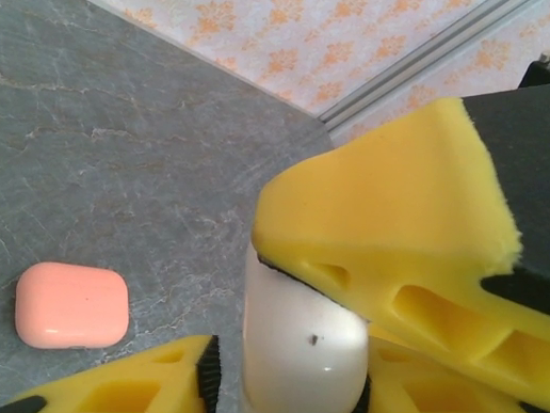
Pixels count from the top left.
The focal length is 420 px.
Question: Find the real distance, not the image one, between pixel (149, 210) and pixel (243, 68). Roughly is fine. Answer in a sentence.
Answer: Between pixel (149, 210) and pixel (243, 68), the distance is 0.35m.

Question: Using depth, how far is pixel (198, 283) from pixel (99, 316)? Roughly is fine. Answer in a sentence.
Answer: A string stretched from pixel (198, 283) to pixel (99, 316) would measure 0.10m.

Question: Work out how far pixel (200, 47) is from the camera's viewpoint. Roughly is fine. Answer in a sentence.
Answer: Pixel (200, 47) is at a depth of 0.53m.

Question: For this image, determine the depth of pixel (149, 210). Roughly is fine. Answer in a sentence.
Answer: Judging by eye, pixel (149, 210) is 0.32m from the camera.

Question: What depth would a depth sensor at the camera report for pixel (243, 68)? Roughly is fine. Answer in a sentence.
Answer: The distance between the lens and pixel (243, 68) is 0.60m.

Question: How far is pixel (497, 372) away from pixel (200, 47)? Roughly is fine. Answer in a sentence.
Answer: The Euclidean distance from pixel (497, 372) to pixel (200, 47) measures 0.54m.

Question: Given 0.14m, is pixel (21, 216) nearer the camera than that? (Y/N)
Answer: N

Question: what depth is pixel (497, 372) at
Roughly is fine. Answer in a sentence.
Answer: Pixel (497, 372) has a depth from the camera of 0.06m.

